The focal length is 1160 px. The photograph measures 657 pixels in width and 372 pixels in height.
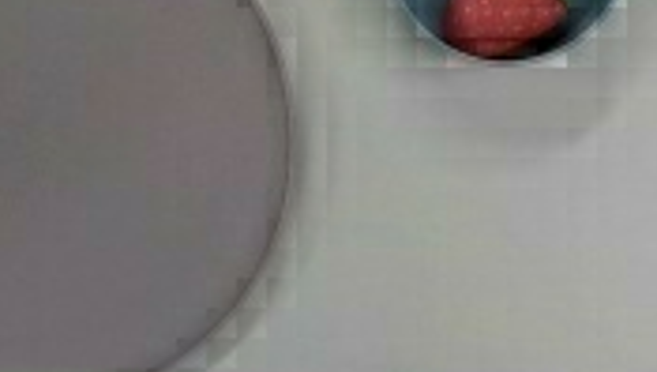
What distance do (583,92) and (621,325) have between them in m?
0.109

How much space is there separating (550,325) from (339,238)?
0.105 meters

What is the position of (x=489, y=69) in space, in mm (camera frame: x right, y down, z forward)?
(75, -54, 541)

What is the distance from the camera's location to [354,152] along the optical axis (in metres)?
0.539

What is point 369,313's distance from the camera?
20.92 inches

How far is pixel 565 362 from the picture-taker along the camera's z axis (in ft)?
1.728

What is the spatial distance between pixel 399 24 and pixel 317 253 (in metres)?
0.113

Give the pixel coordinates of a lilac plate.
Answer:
(13, 125)

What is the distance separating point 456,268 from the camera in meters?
0.532

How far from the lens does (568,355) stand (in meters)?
0.527

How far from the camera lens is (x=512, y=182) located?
53.6 cm

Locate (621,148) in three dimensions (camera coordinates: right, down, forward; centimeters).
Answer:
(13.6, -1.7, 53.6)

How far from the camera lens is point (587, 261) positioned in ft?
1.743

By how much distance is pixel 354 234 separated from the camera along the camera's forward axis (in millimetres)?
535

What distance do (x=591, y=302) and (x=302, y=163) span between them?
14.8 cm
